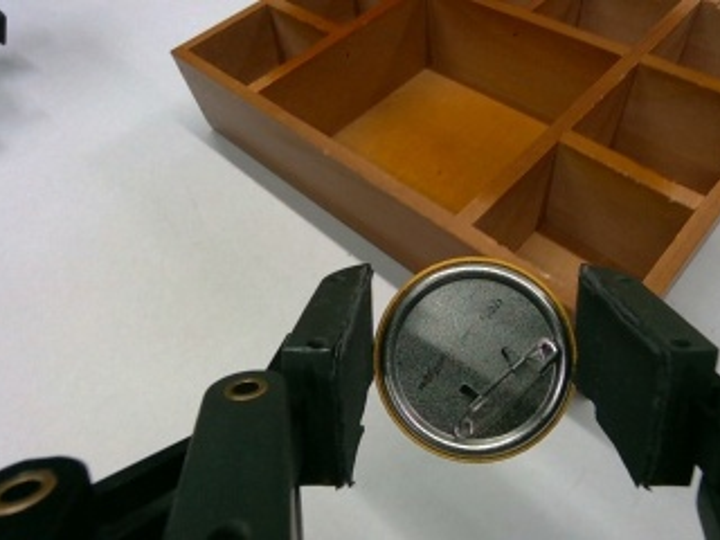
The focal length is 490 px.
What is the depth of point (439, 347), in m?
0.092
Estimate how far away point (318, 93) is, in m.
0.253
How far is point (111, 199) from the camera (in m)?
0.267
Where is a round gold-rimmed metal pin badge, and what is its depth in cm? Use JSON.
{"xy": [473, 358], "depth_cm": 9.1}
